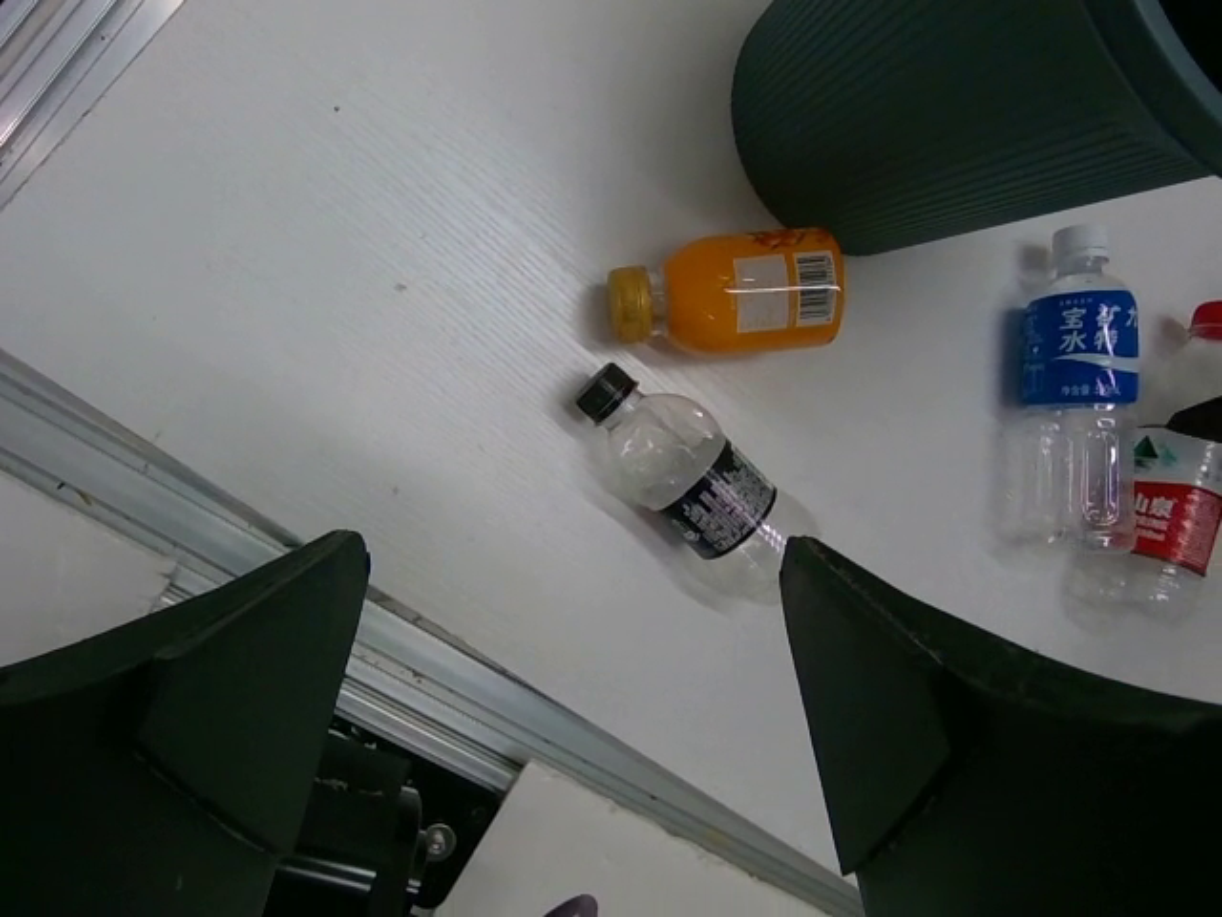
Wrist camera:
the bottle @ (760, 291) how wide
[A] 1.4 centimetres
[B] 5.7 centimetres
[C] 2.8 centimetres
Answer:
B
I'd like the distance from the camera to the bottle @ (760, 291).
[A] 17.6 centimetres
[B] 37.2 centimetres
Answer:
B
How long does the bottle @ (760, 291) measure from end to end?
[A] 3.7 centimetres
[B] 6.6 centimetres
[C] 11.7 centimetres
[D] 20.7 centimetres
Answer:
C
